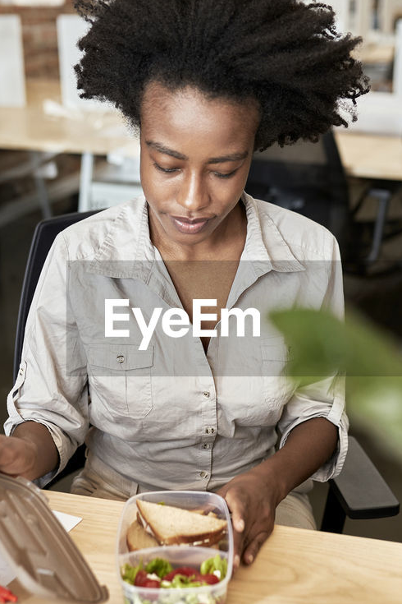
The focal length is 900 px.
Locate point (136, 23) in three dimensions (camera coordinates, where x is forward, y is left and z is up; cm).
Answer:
(130, 9, 40)

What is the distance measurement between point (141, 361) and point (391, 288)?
265cm

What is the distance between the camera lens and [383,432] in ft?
1.18

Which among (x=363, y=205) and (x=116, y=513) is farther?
(x=363, y=205)

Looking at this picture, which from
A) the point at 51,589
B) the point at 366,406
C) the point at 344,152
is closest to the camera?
the point at 366,406

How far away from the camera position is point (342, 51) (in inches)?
53.5

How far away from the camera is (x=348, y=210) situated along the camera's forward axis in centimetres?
308

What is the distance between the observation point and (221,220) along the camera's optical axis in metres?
1.30

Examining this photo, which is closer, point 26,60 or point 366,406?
point 366,406

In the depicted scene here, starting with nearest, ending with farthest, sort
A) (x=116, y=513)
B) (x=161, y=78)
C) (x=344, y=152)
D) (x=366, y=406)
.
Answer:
(x=366, y=406) → (x=116, y=513) → (x=161, y=78) → (x=344, y=152)

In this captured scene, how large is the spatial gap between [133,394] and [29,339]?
0.17 m

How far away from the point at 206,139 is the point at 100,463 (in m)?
0.52

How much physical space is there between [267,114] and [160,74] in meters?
0.18

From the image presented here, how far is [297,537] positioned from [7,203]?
134 inches

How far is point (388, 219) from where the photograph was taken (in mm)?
4242

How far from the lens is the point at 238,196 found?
128 centimetres

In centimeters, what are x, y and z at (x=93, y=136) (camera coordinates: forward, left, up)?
(389, 46, 71)

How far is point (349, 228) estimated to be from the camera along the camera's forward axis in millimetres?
3330

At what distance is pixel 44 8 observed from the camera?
4030 millimetres

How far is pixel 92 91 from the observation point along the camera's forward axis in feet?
4.77

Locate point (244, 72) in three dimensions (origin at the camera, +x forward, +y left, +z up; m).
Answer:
(1.27, -0.06, 0.32)

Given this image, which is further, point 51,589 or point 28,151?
point 28,151

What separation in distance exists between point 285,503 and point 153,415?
0.23 metres
